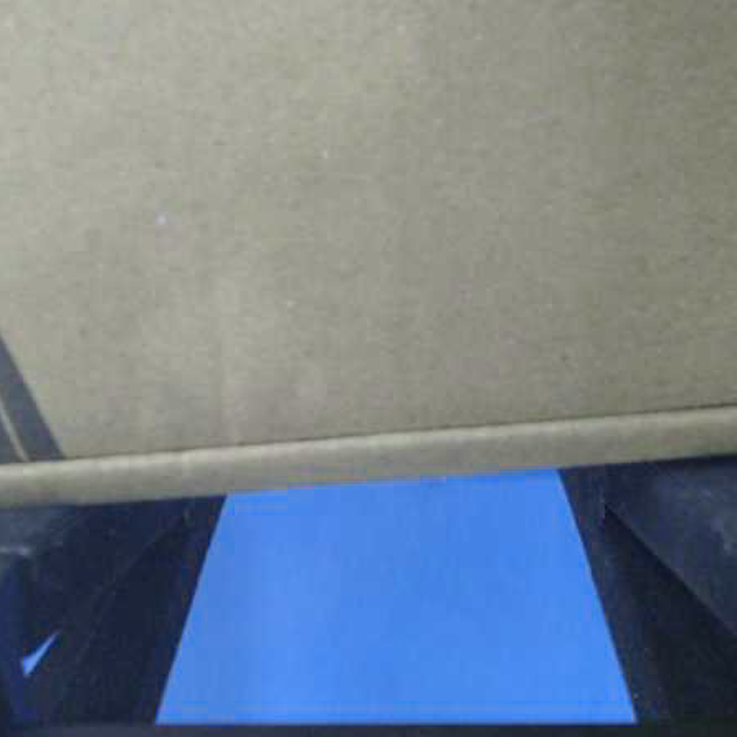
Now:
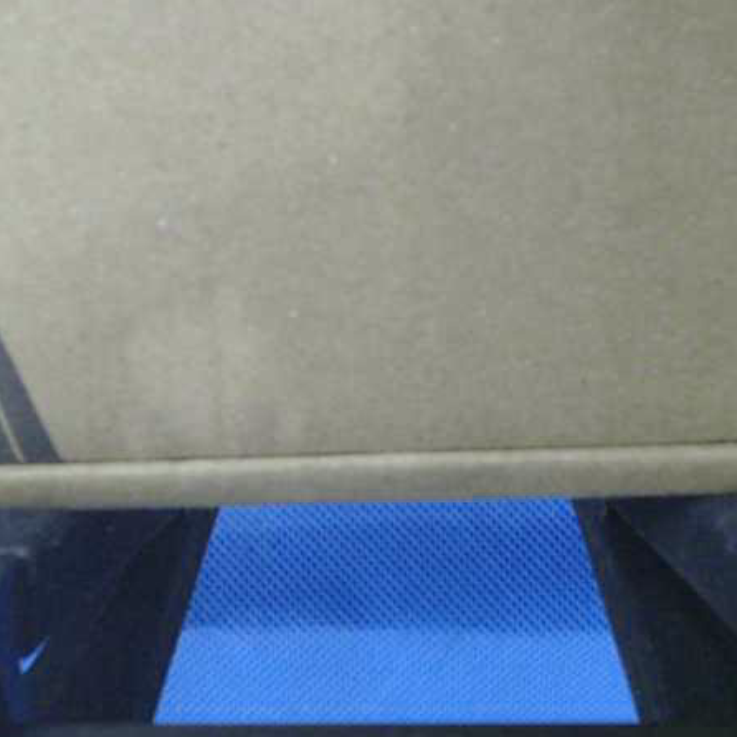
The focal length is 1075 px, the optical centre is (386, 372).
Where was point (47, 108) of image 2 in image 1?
moved
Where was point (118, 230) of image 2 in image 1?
moved
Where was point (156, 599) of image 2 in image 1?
on the gripper
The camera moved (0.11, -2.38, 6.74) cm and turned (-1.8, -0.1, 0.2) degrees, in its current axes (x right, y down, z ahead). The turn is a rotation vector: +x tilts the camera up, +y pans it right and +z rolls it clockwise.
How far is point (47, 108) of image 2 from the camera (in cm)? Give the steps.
Match in image 1: it moved, so can't triangulate
Estimated depth ≈ 8.3 cm
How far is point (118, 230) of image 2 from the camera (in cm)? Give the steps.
Match in image 1: it moved, so can't triangulate
Estimated depth ≈ 8.8 cm
